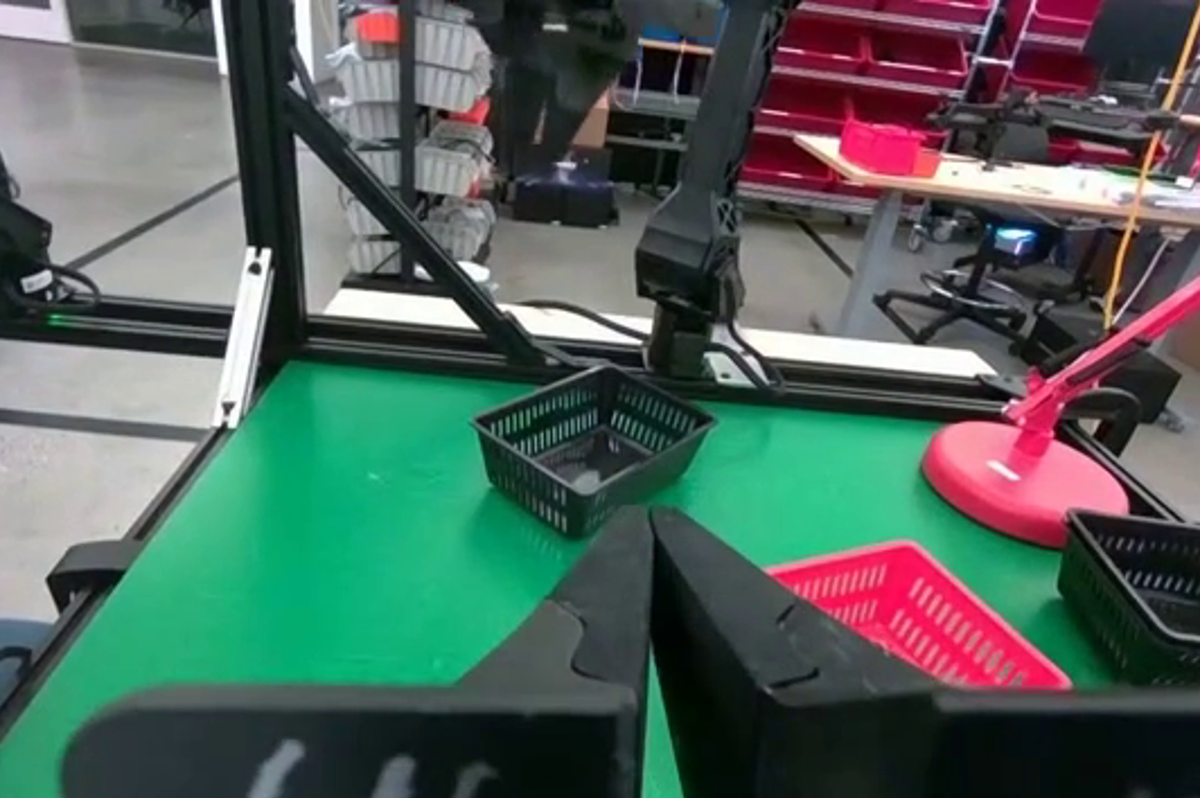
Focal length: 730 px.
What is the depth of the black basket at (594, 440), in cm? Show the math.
True size ≈ 15.8 cm
Opposite edges: (500, 488), (693, 406)
Size in pixels = sqrt((693 - 500)^2 + (488 - 406)^2) = 210 px
Distance from the camera = focal length * true size / size in pixels = 730 * 15.8 / 210 = 54.9 cm
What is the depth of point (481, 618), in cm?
41.1
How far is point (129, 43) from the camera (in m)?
5.109
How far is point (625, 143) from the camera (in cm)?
368.3
